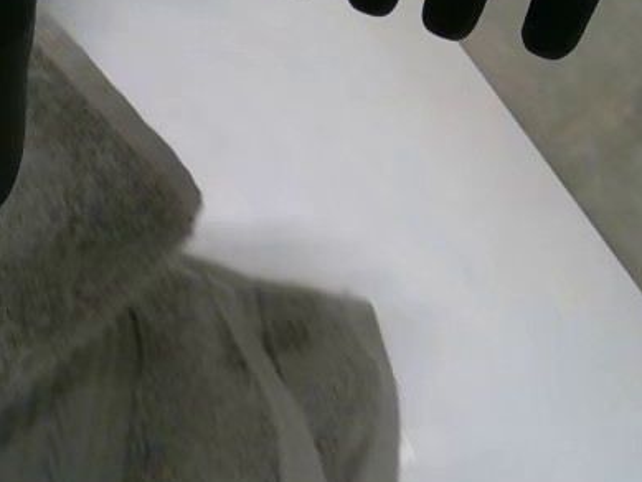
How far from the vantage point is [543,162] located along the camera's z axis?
2.089 feet

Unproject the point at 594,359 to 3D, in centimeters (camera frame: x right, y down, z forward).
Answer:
(18.4, 7.9, 45.6)

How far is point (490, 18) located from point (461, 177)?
26.9 centimetres

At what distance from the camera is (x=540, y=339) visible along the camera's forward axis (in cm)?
42.7

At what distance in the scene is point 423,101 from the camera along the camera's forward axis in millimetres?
538

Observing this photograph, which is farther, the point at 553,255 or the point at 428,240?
the point at 553,255

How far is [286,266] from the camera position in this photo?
12.43 inches

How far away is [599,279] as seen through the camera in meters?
0.548

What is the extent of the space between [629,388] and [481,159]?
200mm

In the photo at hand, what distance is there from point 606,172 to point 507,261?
0.215m

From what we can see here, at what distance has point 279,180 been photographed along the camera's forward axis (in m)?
0.353

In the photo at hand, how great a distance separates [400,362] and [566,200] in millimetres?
354

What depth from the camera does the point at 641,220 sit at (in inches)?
23.25

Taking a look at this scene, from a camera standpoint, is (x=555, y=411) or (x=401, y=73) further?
(x=401, y=73)

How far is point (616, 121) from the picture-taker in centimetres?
59.9

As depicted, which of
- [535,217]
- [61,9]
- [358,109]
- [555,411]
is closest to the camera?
[61,9]

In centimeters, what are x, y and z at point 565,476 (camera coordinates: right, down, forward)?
(12.7, 12.2, 35.7)

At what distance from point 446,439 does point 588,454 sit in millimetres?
116

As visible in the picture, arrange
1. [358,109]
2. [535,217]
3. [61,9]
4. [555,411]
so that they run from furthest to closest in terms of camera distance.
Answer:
1. [535,217]
2. [358,109]
3. [555,411]
4. [61,9]

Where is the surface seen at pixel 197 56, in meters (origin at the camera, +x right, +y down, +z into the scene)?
(-0.073, -0.108, 0.371)

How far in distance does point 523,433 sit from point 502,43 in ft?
1.457

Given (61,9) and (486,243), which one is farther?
(486,243)

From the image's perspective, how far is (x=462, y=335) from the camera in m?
0.375
